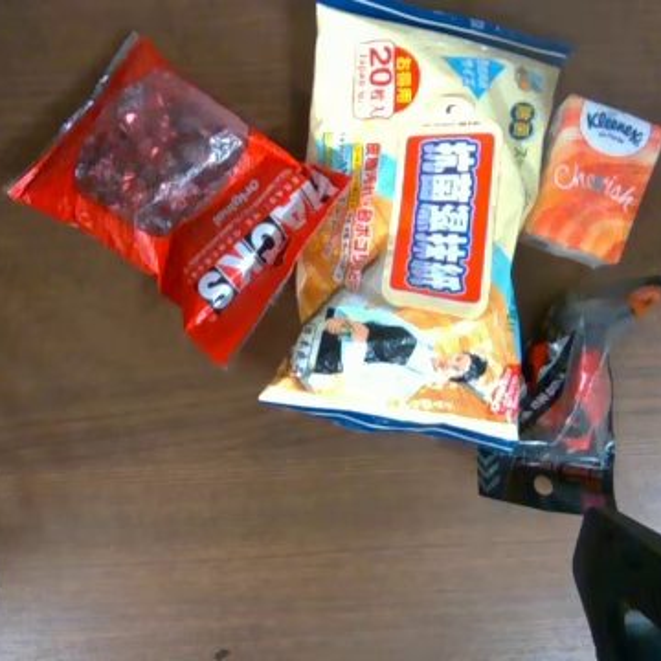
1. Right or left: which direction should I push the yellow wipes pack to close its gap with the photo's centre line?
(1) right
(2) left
2
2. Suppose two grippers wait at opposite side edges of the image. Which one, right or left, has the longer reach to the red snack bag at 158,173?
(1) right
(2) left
1
